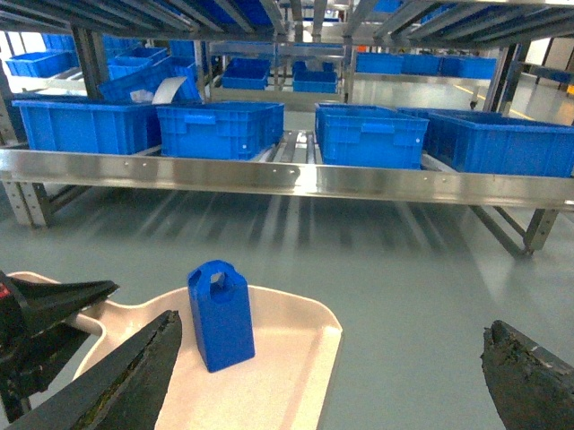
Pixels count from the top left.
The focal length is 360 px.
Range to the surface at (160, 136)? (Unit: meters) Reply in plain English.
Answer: The surface at (160, 136) sits 1.343 m from the camera.
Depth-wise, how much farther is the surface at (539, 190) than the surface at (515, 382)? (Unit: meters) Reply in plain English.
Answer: The additional distance from the camera to the surface at (539, 190), beyond the surface at (515, 382), is 1.029 m.
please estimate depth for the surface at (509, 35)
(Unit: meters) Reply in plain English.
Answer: The camera sees the surface at (509, 35) at a depth of 1.479 m.
